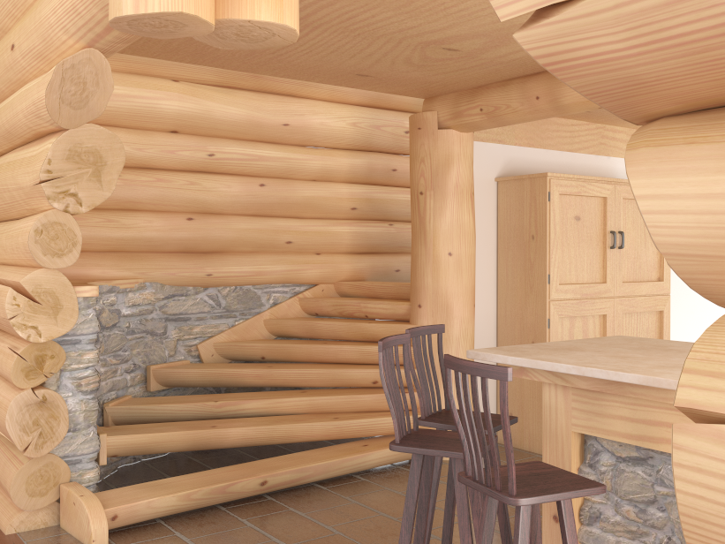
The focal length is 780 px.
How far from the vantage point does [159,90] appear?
6404 mm

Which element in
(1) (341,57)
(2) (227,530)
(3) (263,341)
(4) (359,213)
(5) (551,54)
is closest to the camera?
(5) (551,54)

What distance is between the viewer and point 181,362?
22.0 ft

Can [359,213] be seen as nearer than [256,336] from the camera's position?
No

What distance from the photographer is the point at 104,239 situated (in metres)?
6.20

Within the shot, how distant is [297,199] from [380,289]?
44.9 inches

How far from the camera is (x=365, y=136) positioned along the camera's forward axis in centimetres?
767

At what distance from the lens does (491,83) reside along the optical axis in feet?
20.0

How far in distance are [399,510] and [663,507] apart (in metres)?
2.39

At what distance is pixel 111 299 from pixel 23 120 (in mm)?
1893

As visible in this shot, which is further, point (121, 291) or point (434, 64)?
point (121, 291)

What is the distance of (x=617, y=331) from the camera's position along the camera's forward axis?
286 inches

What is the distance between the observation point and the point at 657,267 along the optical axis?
769 centimetres

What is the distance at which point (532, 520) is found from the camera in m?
3.15

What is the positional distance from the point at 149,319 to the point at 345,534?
8.79 ft

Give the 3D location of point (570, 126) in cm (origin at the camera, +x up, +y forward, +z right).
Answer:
(143, 775, 204)

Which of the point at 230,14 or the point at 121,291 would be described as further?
the point at 121,291

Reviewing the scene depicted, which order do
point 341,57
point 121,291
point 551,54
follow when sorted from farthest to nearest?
point 121,291
point 341,57
point 551,54

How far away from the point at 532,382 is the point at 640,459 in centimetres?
363

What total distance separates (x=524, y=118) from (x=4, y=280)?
386 cm

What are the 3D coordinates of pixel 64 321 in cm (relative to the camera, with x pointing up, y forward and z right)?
(-31, 483, -186)

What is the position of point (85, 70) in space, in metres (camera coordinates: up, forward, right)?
(1.05, 4.01, -1.44)

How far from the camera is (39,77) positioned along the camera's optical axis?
14.2ft
